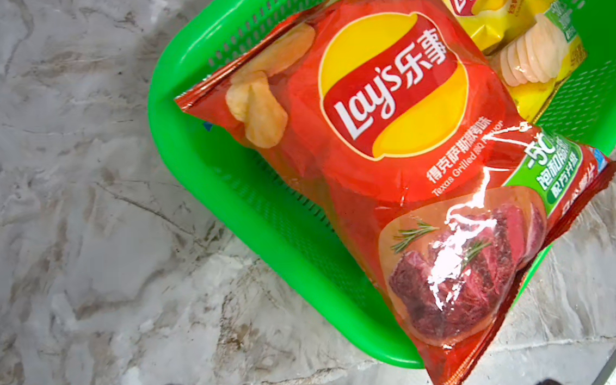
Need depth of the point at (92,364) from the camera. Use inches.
about 11.8 in
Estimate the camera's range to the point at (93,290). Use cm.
about 31.1 cm
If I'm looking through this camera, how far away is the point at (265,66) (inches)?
about 7.8 in
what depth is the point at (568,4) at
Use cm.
about 31.3 cm
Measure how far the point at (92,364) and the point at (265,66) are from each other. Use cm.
about 25.0 cm
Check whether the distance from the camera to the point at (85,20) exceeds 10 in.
yes
